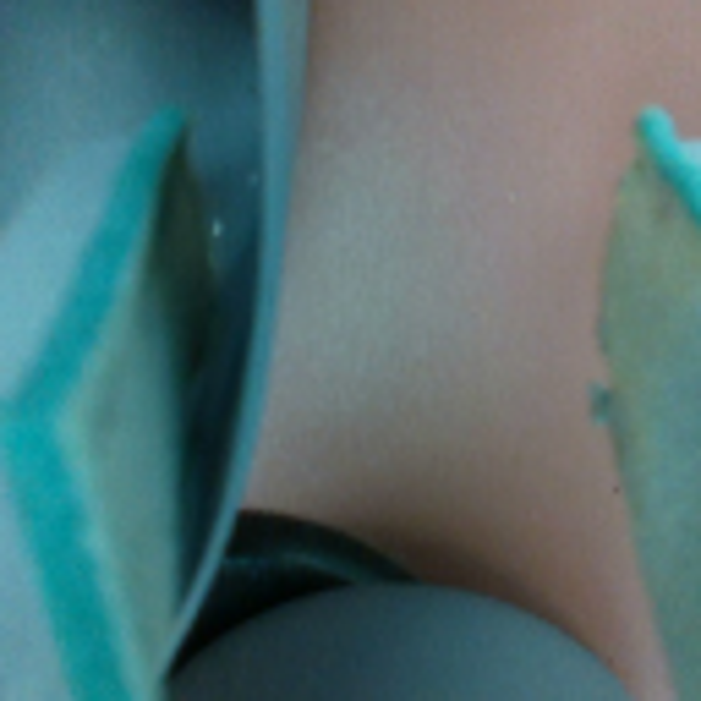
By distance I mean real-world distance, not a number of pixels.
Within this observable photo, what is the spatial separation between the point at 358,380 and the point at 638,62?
47 millimetres

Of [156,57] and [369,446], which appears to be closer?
[156,57]

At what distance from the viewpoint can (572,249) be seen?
9.1 cm

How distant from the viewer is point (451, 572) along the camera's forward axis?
109 mm

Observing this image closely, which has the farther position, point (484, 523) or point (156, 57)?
point (484, 523)

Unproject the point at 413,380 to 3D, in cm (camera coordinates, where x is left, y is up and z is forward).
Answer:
(-0.9, -0.3, 9.7)

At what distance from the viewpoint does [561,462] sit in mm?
103

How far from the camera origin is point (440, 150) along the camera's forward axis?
3.37 inches

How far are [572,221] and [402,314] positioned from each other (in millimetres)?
24

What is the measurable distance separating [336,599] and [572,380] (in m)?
0.04

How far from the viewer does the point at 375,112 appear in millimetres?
84

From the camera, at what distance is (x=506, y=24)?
0.08 m

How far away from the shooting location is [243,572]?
0.346 ft

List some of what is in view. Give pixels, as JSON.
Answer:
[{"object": "grey curved wall", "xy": [260, 331]}]

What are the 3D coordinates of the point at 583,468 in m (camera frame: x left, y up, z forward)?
(-0.036, -0.013, 0.103)

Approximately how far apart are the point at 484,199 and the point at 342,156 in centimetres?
1.9

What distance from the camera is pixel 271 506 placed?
0.341 feet
